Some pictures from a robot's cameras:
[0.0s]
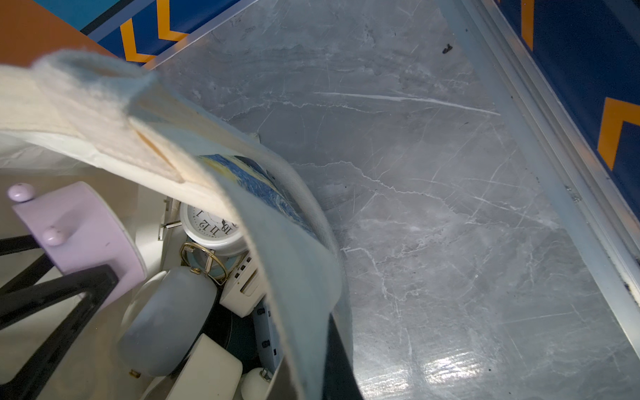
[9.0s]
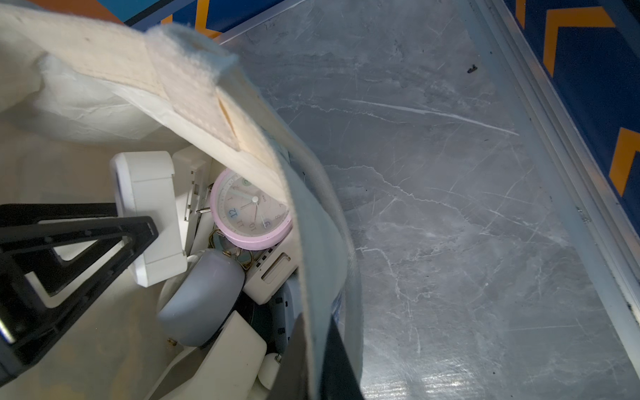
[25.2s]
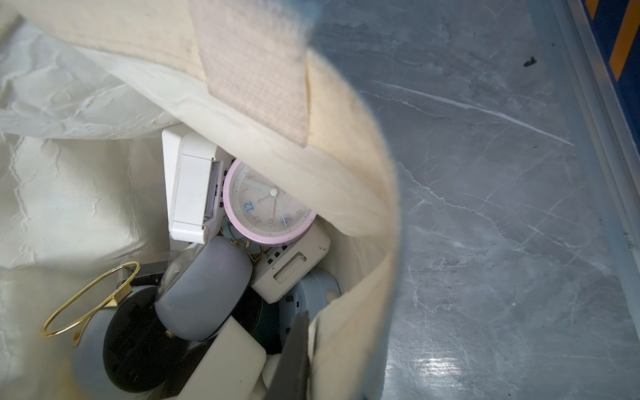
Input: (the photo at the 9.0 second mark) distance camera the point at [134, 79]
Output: approximately 99 millimetres
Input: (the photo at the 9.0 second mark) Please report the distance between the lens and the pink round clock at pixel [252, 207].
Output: approximately 253 millimetres
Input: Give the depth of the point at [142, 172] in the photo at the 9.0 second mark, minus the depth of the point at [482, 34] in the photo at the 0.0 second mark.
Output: -146 millimetres
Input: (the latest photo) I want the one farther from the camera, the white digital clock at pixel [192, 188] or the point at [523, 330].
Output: the point at [523, 330]
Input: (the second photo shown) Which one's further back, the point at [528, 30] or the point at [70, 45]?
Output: the point at [528, 30]
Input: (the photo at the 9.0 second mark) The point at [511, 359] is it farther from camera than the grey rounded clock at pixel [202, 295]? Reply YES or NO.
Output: YES
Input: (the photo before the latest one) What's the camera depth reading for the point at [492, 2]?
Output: approximately 356 millimetres
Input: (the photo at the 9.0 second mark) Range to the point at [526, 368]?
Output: approximately 265 millimetres
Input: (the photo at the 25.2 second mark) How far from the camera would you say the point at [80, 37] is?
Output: approximately 71 millimetres
